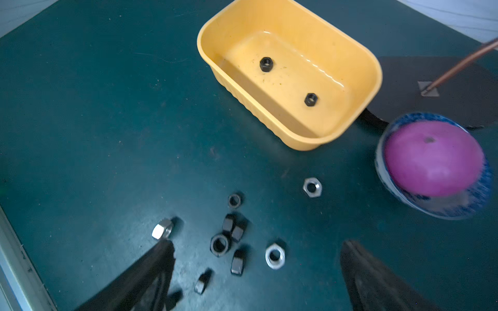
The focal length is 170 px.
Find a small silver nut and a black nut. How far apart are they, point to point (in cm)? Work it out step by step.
Small silver nut: at (312, 187), depth ≈ 25.3 cm
Black nut: at (265, 63), depth ≈ 32.0 cm
Offset in the image plane ≈ 20.9 cm
Depth offset = 32.0 − 25.3 = 6.7 cm
Distance = √(offset in the image plane² + depth offset²) = √(20.9² + 6.7²) = 21.9 cm
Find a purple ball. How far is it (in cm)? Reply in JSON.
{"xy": [433, 154], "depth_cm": 18.2}
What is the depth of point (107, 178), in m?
0.266
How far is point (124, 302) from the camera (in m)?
0.064
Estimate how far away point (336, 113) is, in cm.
28.9
